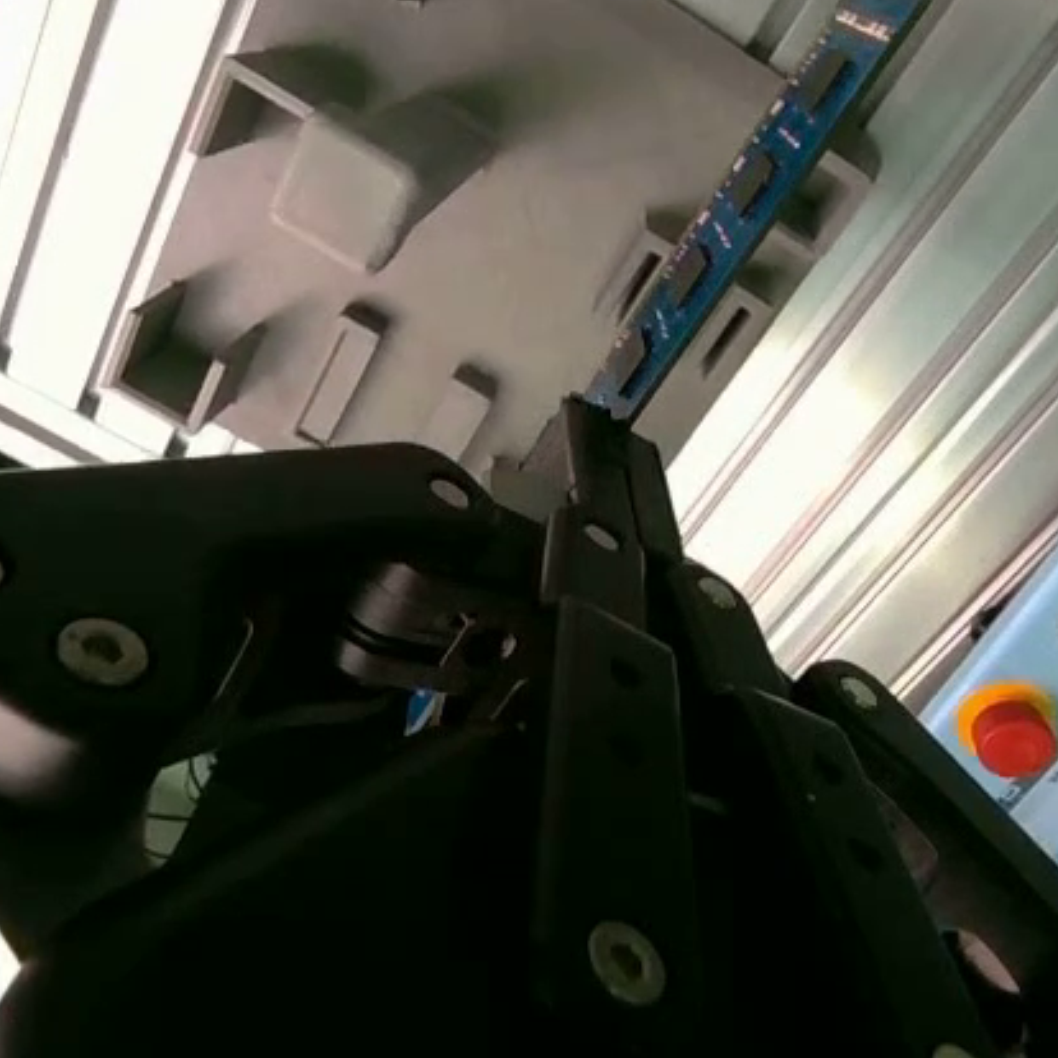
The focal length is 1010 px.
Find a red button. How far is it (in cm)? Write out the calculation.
Pixel: (1015, 742)
Edges: (979, 757), (1048, 722)
Span in the image = √((1048 − 979)² + (757 − 722)²) = 77 px
Real span ≈ 2.8 cm
Depth = focal length × real span / span in the image = 1010 × 2.8 / 77 = 36.7 cm
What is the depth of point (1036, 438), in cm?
38.0
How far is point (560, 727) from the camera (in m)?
0.084
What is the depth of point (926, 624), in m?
0.423
